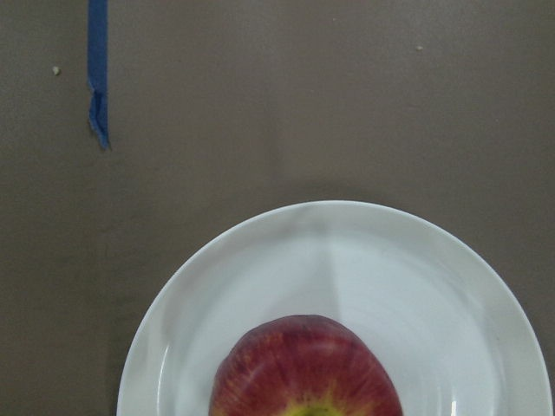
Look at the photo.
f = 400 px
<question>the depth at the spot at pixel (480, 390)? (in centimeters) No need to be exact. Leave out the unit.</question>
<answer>18</answer>
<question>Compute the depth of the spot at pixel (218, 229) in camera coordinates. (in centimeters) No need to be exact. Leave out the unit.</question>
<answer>19</answer>
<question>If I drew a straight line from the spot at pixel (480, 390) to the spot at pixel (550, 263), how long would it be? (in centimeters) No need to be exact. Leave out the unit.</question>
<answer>7</answer>
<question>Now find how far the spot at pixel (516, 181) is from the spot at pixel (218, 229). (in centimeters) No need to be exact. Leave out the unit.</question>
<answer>15</answer>
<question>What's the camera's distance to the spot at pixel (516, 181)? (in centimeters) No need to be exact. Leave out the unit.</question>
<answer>20</answer>
